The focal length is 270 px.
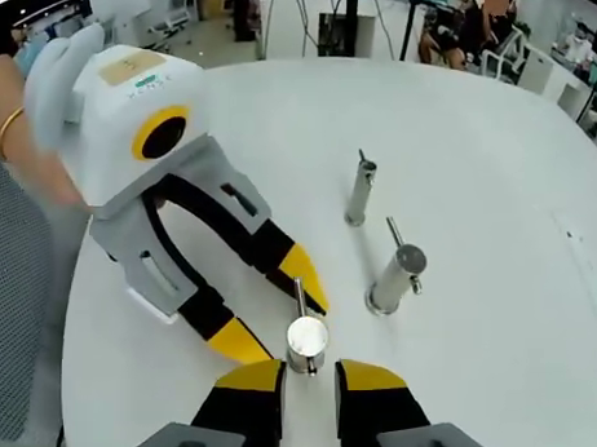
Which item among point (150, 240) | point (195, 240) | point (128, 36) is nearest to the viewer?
point (150, 240)

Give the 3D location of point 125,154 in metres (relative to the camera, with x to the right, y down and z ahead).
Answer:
(-0.064, -0.027, 0.085)

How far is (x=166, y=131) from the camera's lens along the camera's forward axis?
93mm

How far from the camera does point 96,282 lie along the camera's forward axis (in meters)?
0.199

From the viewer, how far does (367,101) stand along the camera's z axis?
0.370m

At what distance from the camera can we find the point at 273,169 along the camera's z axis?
277mm

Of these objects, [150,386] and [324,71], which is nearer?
[150,386]

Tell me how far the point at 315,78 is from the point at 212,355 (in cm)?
42.8

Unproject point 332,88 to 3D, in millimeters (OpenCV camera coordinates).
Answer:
(54, -213, 392)

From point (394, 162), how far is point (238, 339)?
0.805ft

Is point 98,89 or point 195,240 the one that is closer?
point 98,89

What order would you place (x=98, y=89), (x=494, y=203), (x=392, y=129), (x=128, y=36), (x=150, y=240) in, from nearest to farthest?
(x=98, y=89) < (x=150, y=240) < (x=494, y=203) < (x=392, y=129) < (x=128, y=36)

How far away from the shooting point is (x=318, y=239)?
0.745 feet

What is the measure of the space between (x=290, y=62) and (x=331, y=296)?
45.6cm

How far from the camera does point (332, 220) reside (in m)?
0.238

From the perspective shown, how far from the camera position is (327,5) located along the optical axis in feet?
4.615

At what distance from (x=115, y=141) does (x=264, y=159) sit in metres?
0.216

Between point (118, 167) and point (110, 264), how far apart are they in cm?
17.4

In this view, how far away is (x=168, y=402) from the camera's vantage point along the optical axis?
0.146 m

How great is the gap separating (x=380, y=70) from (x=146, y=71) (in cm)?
49.4

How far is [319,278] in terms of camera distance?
20.6 centimetres

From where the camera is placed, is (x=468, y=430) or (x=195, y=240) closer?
(x=468, y=430)

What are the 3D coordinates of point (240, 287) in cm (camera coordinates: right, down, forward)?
(-4.4, 4.8, 20.1)
